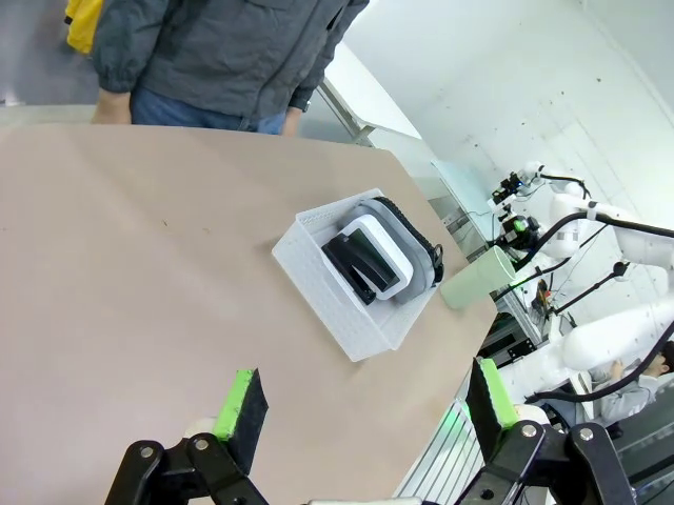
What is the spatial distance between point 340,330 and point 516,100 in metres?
3.450

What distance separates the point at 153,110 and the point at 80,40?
1355 millimetres

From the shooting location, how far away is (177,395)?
0.320 m

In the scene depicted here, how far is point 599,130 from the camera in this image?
8.934 feet

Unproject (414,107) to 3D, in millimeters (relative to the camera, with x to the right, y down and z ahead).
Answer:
(767, -1488, 3530)

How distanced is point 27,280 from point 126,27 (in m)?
0.395

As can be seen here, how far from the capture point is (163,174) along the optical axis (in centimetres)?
45.4

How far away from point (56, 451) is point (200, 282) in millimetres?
244

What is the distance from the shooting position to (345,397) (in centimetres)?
46.5

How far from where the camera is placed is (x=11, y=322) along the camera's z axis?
0.235 meters

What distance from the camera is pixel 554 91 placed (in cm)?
288.0

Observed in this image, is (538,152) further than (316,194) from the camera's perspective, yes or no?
Yes

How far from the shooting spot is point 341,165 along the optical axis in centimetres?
83.9

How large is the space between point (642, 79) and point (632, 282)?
73.51 inches

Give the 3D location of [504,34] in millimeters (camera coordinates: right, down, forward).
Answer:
(1605, -2141, 2961)

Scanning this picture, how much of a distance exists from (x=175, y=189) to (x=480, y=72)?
11.835 ft

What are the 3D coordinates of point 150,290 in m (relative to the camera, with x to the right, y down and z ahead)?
(-0.191, 0.034, 0.359)

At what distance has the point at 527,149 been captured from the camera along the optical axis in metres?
3.107

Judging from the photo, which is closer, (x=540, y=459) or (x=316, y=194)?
(x=540, y=459)

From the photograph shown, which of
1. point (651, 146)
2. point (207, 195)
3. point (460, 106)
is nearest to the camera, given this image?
point (207, 195)

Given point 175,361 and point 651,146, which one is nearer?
point 175,361

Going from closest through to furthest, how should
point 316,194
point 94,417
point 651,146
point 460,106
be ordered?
point 94,417 → point 316,194 → point 651,146 → point 460,106

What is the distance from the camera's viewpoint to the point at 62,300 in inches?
11.15
